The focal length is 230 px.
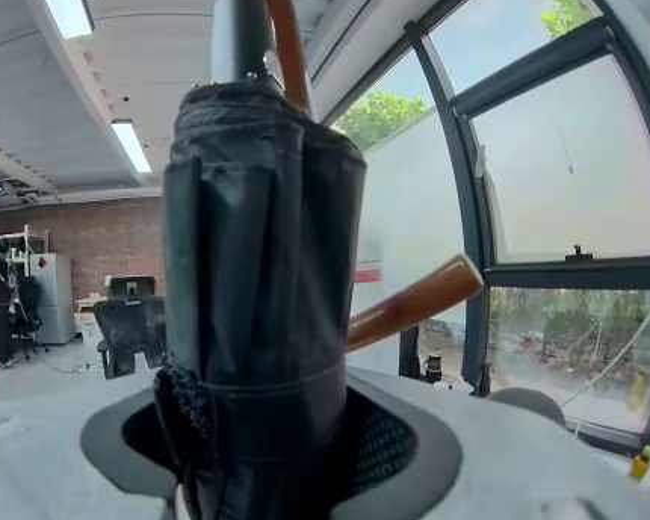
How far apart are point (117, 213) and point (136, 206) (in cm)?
39.4

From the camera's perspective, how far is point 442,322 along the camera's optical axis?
1.339 m

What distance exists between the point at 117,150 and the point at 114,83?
3.344 ft

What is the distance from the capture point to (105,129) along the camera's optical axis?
1421 mm

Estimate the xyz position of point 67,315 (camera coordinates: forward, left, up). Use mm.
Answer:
(2190, 4069, -967)

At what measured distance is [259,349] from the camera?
60mm

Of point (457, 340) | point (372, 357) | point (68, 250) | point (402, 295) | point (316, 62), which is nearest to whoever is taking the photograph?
point (402, 295)

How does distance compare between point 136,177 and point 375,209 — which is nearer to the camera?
point 375,209

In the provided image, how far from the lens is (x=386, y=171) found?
1.599 meters

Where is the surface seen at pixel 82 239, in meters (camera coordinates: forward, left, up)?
(2.553, 4.112, 0.343)

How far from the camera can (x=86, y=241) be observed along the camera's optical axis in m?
2.605

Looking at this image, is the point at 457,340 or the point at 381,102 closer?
the point at 457,340

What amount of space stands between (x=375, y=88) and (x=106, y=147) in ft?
10.311

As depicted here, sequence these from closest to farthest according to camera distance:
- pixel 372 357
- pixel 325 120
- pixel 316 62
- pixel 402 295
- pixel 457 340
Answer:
1. pixel 402 295
2. pixel 372 357
3. pixel 457 340
4. pixel 316 62
5. pixel 325 120

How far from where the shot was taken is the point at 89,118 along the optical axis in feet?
4.390

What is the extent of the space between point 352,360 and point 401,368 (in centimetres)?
45.7

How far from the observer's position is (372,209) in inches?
69.58

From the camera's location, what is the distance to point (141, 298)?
1.089m

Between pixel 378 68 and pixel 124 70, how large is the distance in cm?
203.6

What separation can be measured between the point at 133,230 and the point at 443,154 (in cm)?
438.9

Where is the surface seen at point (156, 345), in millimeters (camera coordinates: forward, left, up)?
(1205, 1091, -591)

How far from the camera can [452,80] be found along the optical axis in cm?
103.9
